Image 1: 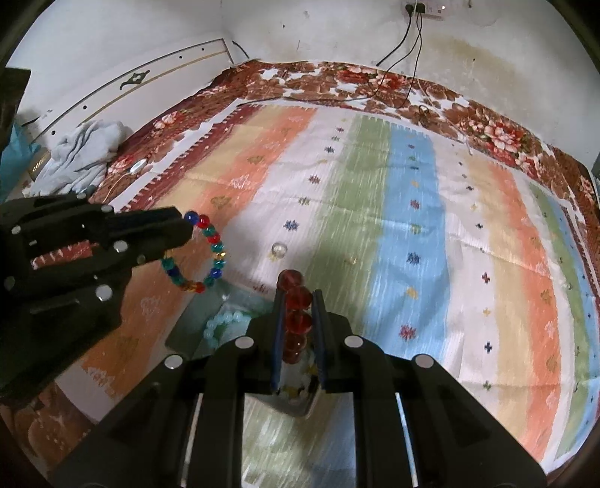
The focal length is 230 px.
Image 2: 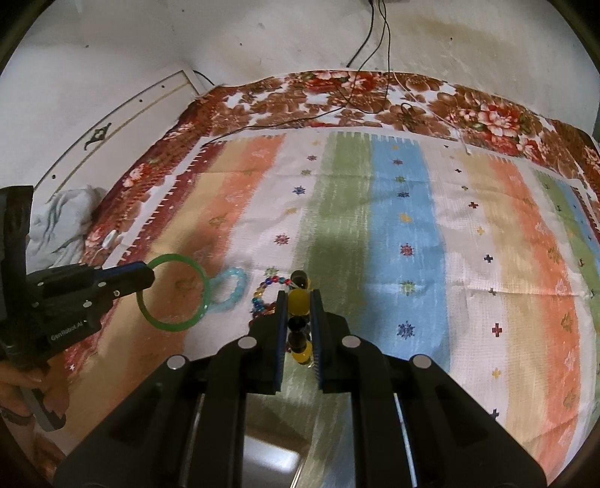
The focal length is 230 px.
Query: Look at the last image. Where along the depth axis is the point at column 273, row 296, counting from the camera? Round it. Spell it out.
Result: thirty centimetres
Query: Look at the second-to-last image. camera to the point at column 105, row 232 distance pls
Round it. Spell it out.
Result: eight centimetres
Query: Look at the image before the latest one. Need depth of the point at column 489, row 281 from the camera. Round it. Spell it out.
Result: twenty-eight centimetres
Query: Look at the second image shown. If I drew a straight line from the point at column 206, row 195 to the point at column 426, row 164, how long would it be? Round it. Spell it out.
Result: forty-nine centimetres
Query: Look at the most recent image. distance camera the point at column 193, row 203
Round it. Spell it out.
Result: forty-six centimetres
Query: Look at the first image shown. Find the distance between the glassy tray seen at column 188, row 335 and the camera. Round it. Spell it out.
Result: twenty centimetres
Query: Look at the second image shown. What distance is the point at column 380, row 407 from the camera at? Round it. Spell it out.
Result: five centimetres
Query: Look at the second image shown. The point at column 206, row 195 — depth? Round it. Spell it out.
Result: forty-seven centimetres
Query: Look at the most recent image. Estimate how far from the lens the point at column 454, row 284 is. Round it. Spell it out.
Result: twenty-six centimetres
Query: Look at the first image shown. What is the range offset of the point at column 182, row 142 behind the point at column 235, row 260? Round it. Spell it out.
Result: twenty-two centimetres
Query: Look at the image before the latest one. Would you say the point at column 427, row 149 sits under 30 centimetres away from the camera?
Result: no
